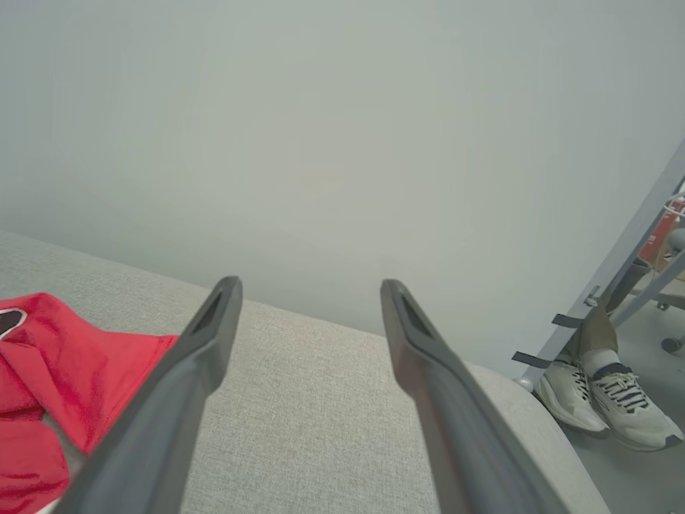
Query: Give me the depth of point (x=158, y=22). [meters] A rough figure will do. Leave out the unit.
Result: 0.47
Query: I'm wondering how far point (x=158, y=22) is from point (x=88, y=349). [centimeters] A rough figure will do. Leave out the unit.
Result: 48
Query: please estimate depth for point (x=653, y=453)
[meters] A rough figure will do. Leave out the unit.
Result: 0.98
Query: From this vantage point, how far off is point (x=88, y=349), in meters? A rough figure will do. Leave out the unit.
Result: 0.25
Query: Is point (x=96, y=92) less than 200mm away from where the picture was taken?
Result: No.
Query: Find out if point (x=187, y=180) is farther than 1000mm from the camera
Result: No.
